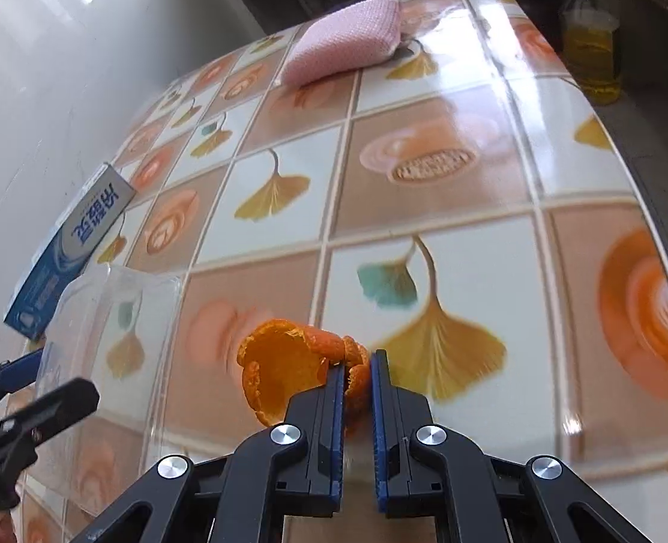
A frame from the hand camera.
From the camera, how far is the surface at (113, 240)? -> 31.8 centimeters
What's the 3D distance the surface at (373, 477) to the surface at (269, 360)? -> 5.3 centimeters
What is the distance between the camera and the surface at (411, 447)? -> 7.2 centimeters
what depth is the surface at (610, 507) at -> 4.4 centimeters
